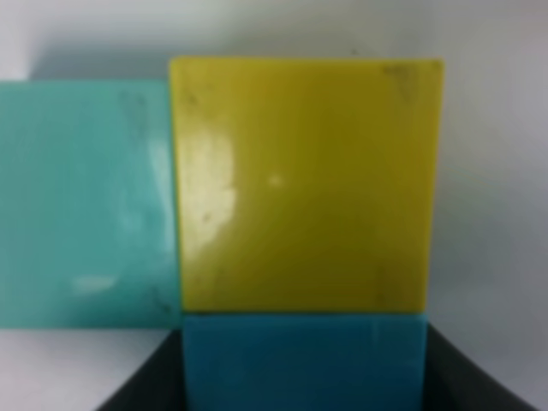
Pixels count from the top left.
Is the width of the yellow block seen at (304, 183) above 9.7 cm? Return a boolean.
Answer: False
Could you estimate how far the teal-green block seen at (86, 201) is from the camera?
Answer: Approx. 8.4 cm.
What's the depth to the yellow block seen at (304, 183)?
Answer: Approx. 7.9 cm.
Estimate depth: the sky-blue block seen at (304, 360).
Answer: Approx. 8.6 cm.
